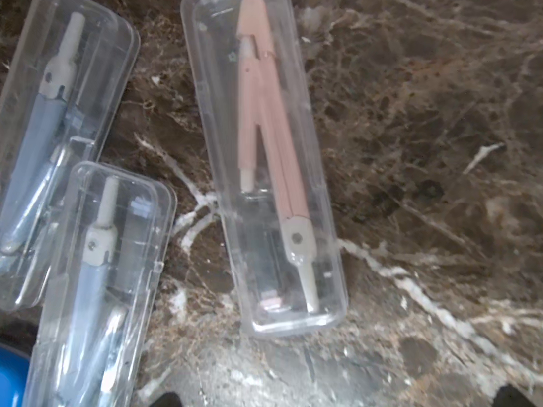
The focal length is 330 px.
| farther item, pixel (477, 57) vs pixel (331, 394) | pixel (331, 394) |
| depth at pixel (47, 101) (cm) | 17.8 |
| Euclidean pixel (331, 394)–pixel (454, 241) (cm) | 8.5 |
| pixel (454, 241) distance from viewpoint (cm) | 12.8 |
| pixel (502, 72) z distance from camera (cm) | 12.2 |
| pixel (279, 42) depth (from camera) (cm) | 14.0 |
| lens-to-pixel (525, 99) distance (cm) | 11.9 |
